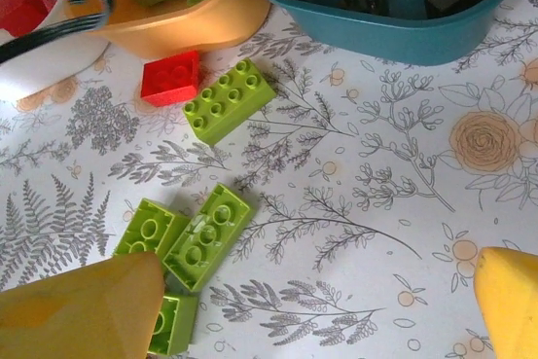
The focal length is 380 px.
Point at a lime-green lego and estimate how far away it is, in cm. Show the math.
Pixel: (240, 91)
Endpoints: (193, 130), (261, 75)
Apparent span = sqrt((261 - 193)^2 + (130 - 75)^2) = 87 px
Real span ≈ 6.2 cm
Depth = focal length * real span / apparent span = 380 * 6.2 / 87 = 27.1 cm
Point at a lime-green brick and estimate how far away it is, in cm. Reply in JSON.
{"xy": [154, 228], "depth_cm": 26.2}
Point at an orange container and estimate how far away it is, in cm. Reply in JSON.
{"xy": [167, 28], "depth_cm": 26.8}
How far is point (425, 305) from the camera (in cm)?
20.7
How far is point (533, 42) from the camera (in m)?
0.240
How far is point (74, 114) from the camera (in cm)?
34.3
